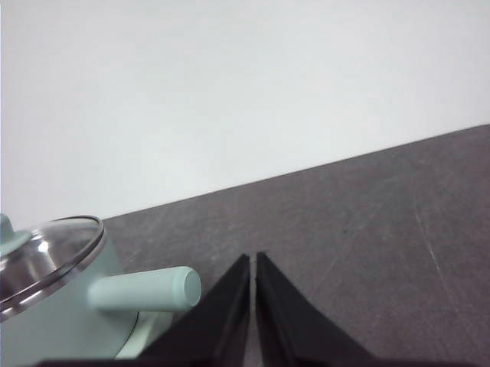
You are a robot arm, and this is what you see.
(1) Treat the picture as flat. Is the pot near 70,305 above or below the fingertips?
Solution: below
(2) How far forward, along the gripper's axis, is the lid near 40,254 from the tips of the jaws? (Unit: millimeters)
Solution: approx. 173 mm
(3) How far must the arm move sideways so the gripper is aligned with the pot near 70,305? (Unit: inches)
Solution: left: 5.2 in
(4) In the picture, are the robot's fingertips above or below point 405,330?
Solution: above
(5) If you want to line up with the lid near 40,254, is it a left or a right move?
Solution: left
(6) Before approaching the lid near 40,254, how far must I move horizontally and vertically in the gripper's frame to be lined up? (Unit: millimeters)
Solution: left: 197 mm, then down: 107 mm
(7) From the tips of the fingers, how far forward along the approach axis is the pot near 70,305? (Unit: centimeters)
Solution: approx. 10.0 cm
